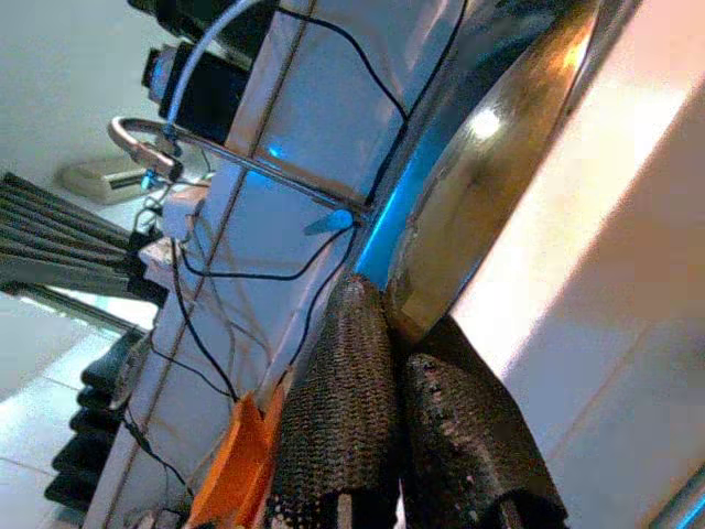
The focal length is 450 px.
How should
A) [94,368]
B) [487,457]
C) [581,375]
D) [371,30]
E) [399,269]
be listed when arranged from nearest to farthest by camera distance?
[487,457], [399,269], [581,375], [371,30], [94,368]

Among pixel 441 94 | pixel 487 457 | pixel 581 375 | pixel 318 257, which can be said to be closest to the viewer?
pixel 487 457

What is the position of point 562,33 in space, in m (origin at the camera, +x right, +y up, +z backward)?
(0.034, 0.036, -0.071)

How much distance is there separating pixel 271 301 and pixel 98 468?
1.750ft

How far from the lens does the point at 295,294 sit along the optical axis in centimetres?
70.9

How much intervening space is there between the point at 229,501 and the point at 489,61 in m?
0.567

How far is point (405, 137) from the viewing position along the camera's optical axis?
1.972 feet

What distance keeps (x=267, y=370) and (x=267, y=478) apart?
0.234 meters

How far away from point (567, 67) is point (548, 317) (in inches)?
4.18

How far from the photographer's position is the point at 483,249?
0.068m

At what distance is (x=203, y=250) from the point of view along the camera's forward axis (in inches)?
26.24

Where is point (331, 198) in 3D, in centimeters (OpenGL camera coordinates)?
(-2.9, 8.2, -61.3)

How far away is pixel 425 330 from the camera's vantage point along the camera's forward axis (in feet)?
0.242

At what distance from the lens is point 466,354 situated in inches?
2.81

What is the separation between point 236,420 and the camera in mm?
551

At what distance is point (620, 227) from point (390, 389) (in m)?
0.117

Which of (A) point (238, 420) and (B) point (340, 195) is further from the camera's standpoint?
(B) point (340, 195)

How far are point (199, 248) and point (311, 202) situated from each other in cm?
18.3

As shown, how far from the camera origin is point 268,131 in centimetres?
62.3

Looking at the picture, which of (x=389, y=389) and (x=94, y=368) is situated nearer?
(x=389, y=389)

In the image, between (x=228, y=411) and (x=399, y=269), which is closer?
(x=399, y=269)

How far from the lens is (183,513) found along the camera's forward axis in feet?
2.715

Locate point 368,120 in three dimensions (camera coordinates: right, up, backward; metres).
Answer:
(0.023, 0.195, -0.627)
